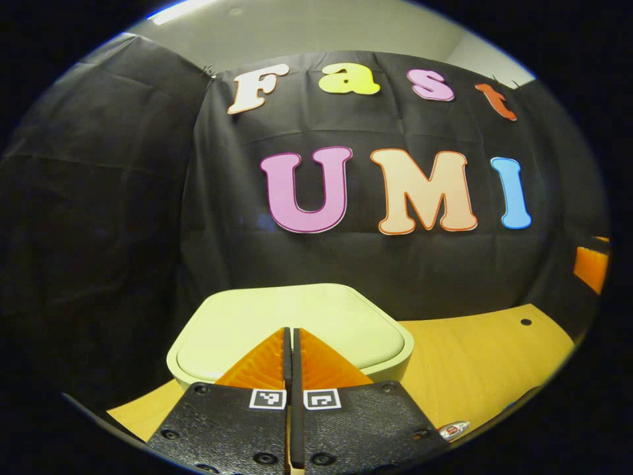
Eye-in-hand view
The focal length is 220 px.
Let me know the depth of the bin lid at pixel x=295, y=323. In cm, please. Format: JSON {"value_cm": 18.8}
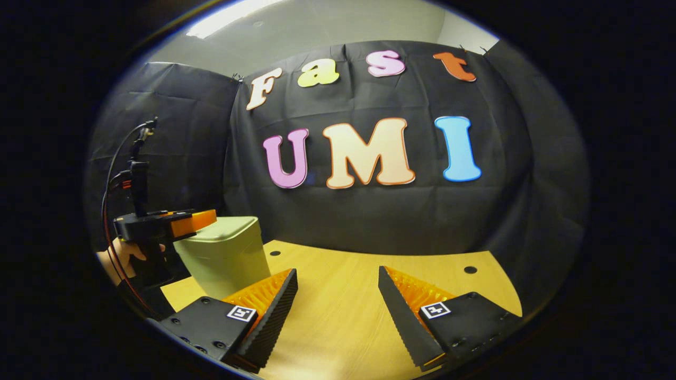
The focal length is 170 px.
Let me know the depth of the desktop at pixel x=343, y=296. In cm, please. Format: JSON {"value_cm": 40.8}
